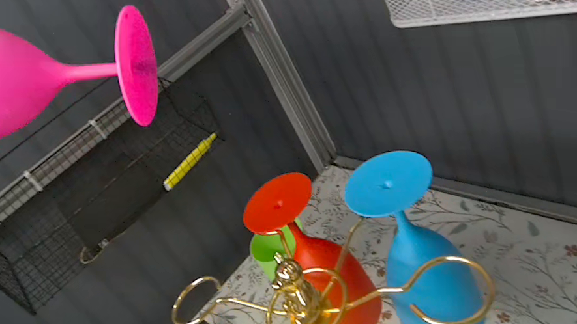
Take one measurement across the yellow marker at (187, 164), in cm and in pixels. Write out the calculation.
Physical size ≈ 11.6 cm
Edge pixels: (165, 188), (216, 134)
Size in pixels = √((216 − 165)² + (188 − 134)²) = 74 px
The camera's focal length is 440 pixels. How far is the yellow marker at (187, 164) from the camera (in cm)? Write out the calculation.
Distance = focal length × physical size / size in pixels = 440 × 11.6 / 74 = 69.0 cm
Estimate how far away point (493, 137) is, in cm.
66.9
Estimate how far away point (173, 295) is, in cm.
87.5
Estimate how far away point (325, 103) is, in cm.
94.6
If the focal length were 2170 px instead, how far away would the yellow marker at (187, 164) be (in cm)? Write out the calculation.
Distance = focal length × physical size / size in pixels = 2170 × 11.6 / 74 = 340.2 cm
